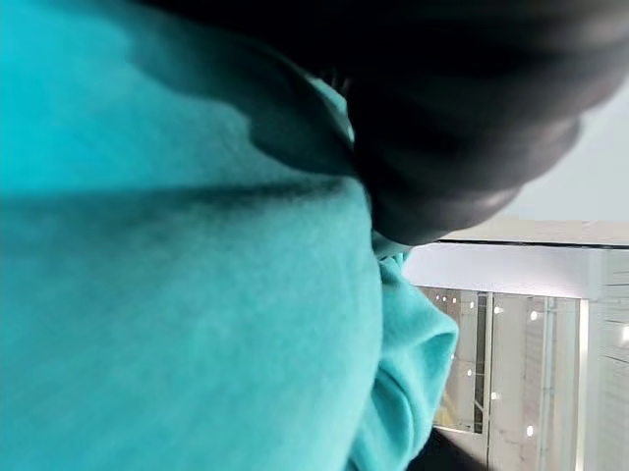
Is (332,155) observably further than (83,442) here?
Yes

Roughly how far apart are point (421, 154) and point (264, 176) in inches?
1.34

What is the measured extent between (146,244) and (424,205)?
0.063 metres

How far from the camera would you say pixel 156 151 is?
5.6 cm

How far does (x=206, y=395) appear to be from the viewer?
0.049 metres

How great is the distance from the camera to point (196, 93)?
6.1 centimetres

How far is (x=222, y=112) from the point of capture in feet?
0.205

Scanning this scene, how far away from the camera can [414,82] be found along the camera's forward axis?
0.057m

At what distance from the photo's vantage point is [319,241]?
6.4cm

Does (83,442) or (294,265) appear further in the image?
(294,265)

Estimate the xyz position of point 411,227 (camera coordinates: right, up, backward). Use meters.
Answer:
(0.026, 0.007, -0.087)

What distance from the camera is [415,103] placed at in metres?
0.060

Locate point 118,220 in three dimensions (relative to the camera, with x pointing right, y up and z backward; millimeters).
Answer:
(-32, 5, -48)

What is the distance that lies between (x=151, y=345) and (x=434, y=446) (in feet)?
0.330

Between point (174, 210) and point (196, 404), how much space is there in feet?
0.104

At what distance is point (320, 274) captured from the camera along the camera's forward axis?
6.4 cm

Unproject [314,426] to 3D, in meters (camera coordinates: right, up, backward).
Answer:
(-0.001, -0.033, -0.059)

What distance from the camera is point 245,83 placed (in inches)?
2.60

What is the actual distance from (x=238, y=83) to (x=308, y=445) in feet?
0.243

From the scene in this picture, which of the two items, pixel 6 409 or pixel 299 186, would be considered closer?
pixel 6 409
